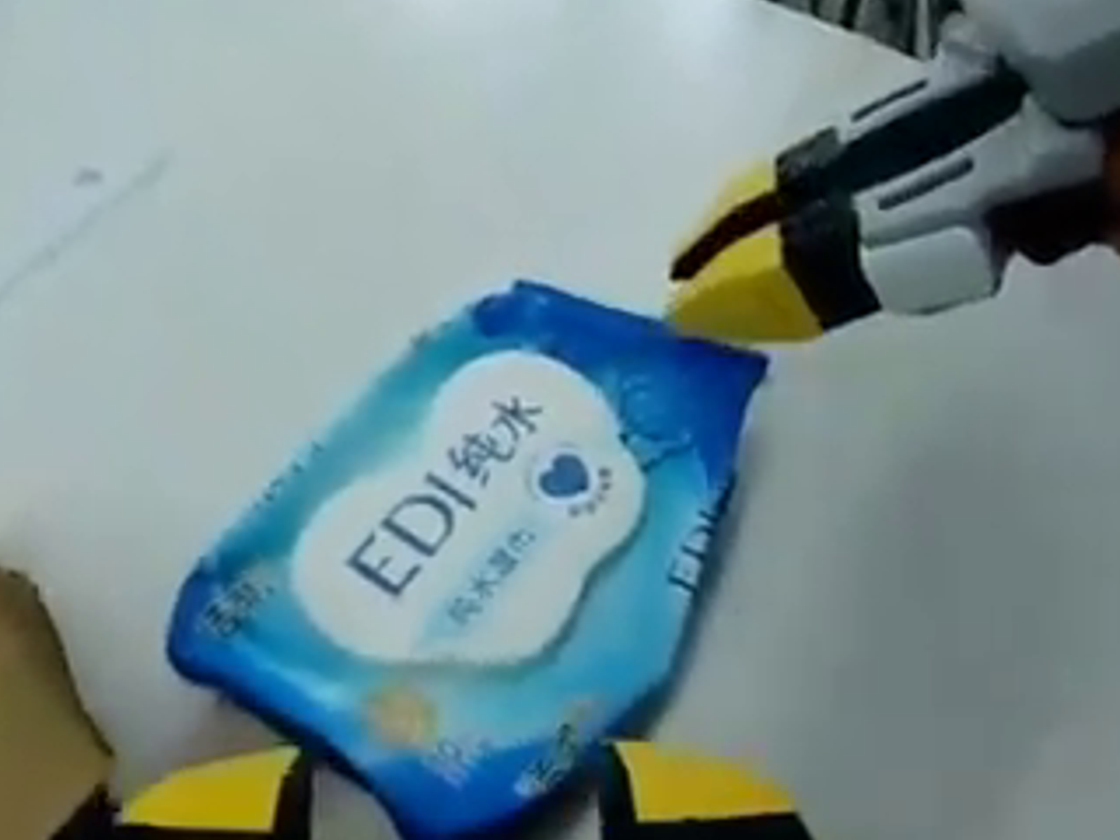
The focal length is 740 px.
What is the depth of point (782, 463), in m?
0.25
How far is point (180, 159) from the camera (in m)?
0.37
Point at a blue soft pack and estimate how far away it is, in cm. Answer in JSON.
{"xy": [456, 589], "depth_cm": 18.8}
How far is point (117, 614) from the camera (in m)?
0.22
